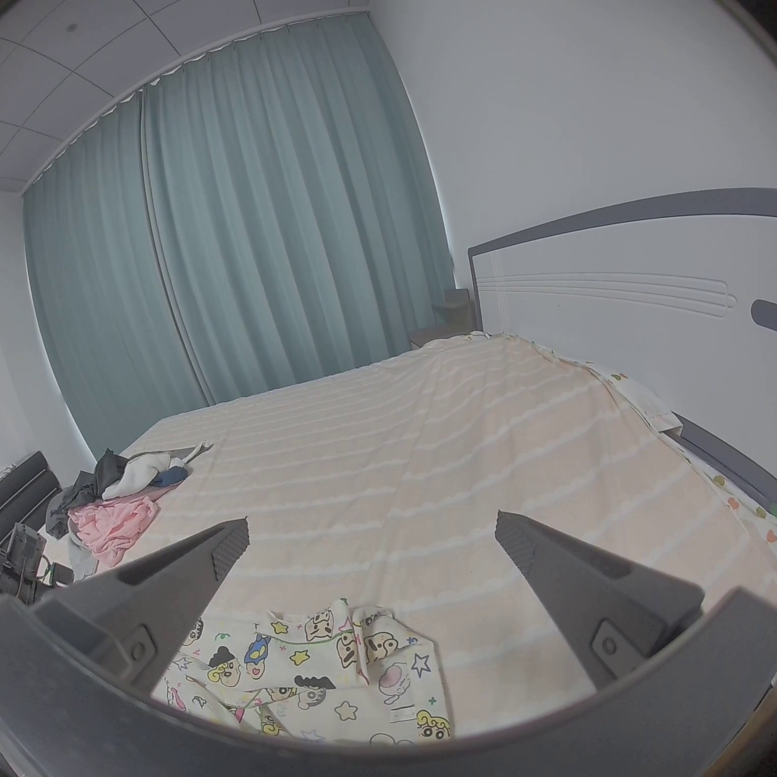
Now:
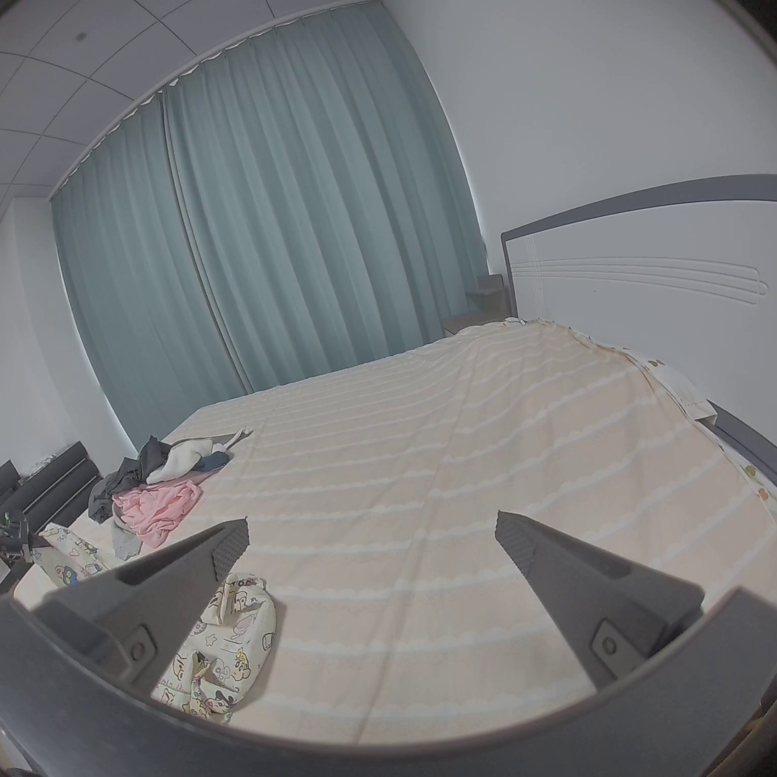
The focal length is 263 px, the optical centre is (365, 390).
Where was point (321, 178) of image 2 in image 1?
[293, 187]
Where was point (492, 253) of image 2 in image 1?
[459, 268]
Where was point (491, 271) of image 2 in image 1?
[458, 285]
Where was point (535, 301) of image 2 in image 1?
[500, 316]
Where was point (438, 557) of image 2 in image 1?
[399, 579]
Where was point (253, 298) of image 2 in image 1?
[219, 307]
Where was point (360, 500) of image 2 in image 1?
[320, 519]
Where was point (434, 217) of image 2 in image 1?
[403, 231]
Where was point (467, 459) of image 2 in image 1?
[429, 475]
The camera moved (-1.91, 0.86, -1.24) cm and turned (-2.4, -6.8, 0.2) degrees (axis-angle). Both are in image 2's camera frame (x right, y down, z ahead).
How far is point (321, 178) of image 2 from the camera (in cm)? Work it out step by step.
Match in image 1: (293, 187)
Lens distortion: too large to triangulate
Depth ≈ 124.8 cm
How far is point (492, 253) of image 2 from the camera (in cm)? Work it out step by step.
Match in image 1: (459, 268)
Lens distortion: too large to triangulate
Depth ≈ 129.0 cm
